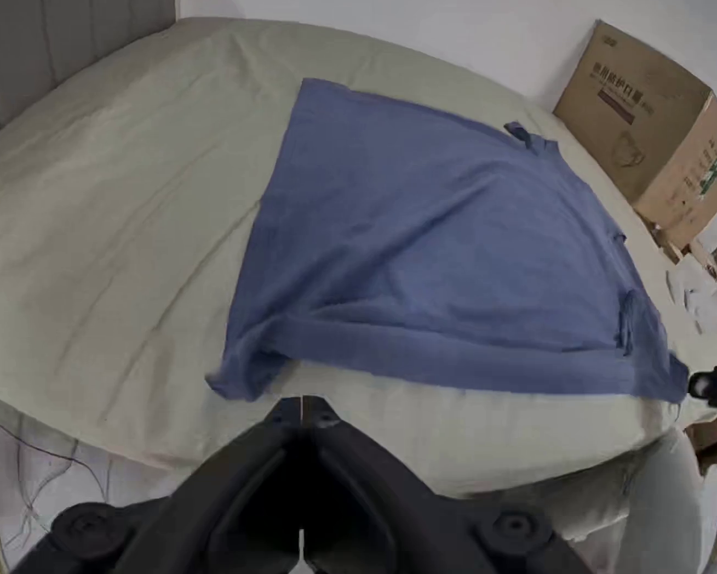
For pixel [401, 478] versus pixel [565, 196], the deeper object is pixel [565, 196].
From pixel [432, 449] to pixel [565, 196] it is 0.51 m.
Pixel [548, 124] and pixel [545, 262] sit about 0.84 m from each other.
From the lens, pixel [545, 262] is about 0.36 m away.
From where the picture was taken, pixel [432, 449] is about 0.21 m away.
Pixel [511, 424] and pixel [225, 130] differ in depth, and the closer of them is pixel [511, 424].
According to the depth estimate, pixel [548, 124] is 0.87 m from the camera.
